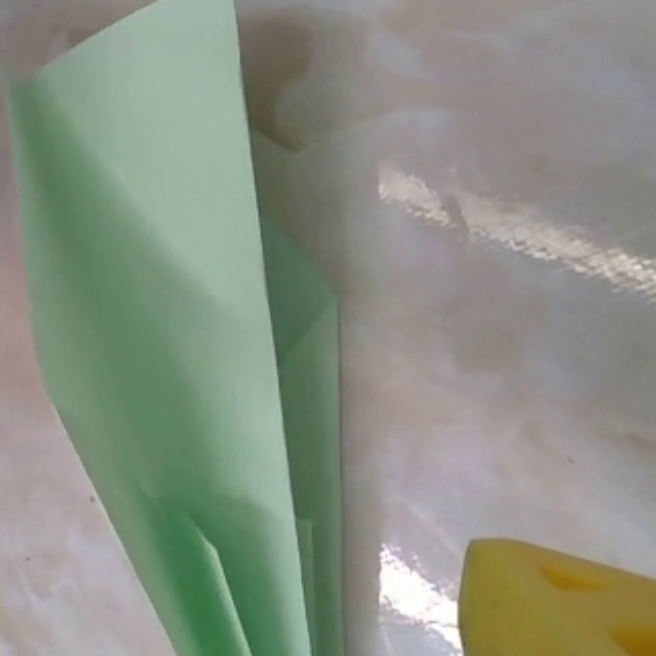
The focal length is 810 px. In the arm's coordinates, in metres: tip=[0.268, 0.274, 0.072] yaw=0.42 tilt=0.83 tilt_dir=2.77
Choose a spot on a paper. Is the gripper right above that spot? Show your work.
Paper: at (193, 398)
Going straight down, the gripper lands at: (443, 501)
Error right in the picture ≈ -0.053 m
Error up in the picture ≈ 0.017 m
Picture right, in the arm's axes = (cos(yaw), sin(yaw)) = (cos(0.42), sin(0.42)) = (0.913, 0.408)
Picture up, in the arm's axes = (-sin(yaw), cos(yaw)) = (-0.408, 0.913)
Move = error right * picture right + error up * picture up = -0.053 * (0.913, 0.408) + 0.017 * (-0.408, 0.913) = (-0.055, -0.006) m
New position = tip + move = (0.268, 0.274) + (-0.055, -0.006) = (0.213, 0.268) m
Length of the move = sqrt((-0.055)^2 + (-0.006)^2) = 0.055 m
Lined up (within 0.02 m)? 0.055 >= 0.02, so no
